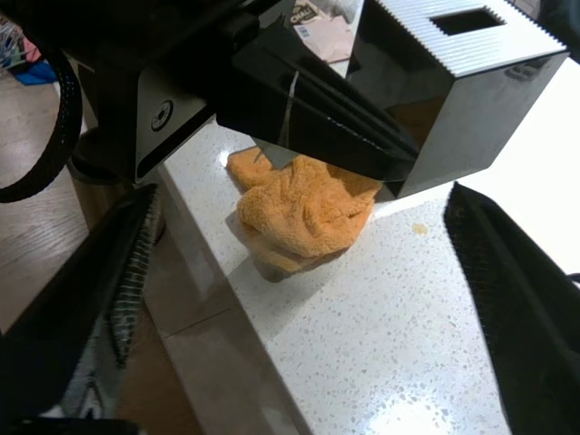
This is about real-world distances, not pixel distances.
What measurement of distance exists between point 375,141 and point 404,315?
27.4 centimetres

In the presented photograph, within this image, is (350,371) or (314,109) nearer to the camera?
(314,109)

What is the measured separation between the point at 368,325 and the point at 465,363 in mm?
84

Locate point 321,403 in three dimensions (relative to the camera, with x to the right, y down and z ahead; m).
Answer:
(0.023, 0.144, 0.363)

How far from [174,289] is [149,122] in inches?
47.07

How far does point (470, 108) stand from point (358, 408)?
27.0cm

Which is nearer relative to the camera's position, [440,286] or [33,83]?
[440,286]

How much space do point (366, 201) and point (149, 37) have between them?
0.34 meters

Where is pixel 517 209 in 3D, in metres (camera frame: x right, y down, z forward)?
(0.239, -0.008, 0.504)

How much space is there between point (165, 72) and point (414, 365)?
32.5 cm

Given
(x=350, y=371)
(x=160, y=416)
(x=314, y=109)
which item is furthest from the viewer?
(x=160, y=416)

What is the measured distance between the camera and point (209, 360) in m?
1.19

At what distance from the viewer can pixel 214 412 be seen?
1.12 m

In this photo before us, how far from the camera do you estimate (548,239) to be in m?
0.49

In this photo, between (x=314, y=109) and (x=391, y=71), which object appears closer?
(x=314, y=109)

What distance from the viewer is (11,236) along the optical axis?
4.439 ft

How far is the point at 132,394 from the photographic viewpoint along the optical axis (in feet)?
3.71

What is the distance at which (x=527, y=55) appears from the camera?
40.3 centimetres

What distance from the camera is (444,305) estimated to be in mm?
427

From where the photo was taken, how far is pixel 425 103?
0.41 metres

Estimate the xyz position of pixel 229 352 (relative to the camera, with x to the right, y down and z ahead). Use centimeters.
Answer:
(-16.0, 35.1, 120.7)

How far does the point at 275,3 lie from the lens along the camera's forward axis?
197 mm

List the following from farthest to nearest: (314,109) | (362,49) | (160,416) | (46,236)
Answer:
1. (46,236)
2. (160,416)
3. (362,49)
4. (314,109)
